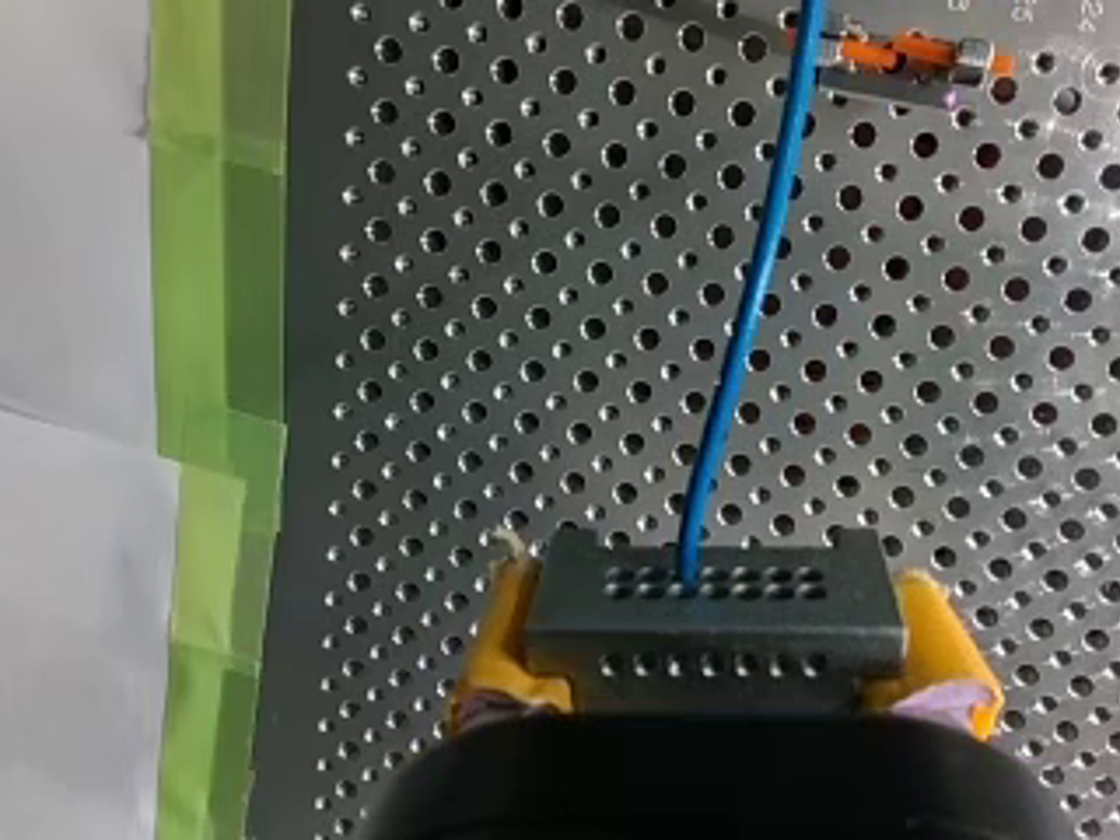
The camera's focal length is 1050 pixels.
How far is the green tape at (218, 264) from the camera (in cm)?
42.2
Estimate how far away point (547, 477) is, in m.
0.394
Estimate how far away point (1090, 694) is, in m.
0.396
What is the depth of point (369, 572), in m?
0.418
